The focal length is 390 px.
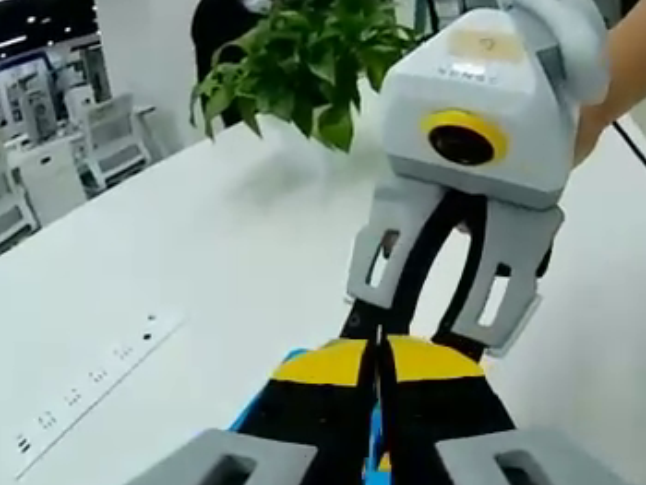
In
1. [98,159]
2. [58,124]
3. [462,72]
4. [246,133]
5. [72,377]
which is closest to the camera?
[462,72]

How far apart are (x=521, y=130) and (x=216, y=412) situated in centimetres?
30.0

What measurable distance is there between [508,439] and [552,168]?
0.093 metres

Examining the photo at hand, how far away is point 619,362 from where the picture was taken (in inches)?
9.01

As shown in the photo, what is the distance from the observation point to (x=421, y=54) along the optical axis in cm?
10.7

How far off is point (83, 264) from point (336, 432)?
2.059ft

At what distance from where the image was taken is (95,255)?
0.582 meters

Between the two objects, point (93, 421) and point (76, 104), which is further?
point (76, 104)

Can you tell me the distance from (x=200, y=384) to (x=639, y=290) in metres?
0.408

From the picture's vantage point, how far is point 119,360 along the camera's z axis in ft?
1.185

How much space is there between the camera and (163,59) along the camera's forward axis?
8.587 ft

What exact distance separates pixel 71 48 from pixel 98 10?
2.187m

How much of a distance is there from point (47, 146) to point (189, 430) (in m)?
2.423

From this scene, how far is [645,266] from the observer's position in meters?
0.296

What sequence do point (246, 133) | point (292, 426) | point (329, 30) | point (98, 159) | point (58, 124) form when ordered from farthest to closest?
point (58, 124) > point (98, 159) > point (246, 133) > point (329, 30) > point (292, 426)

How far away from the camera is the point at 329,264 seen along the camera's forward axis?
1.474 feet

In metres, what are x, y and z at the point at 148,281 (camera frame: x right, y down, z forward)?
(-0.234, 0.060, 0.487)

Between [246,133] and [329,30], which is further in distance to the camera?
[246,133]

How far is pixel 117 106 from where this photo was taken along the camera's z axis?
7.733 ft

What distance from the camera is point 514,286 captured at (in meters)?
0.137

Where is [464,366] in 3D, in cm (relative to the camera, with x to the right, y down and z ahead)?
(3.4, 3.3, 9.2)

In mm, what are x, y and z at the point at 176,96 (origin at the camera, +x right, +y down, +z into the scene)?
(-1185, -1081, 2759)

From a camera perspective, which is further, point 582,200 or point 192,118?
point 192,118
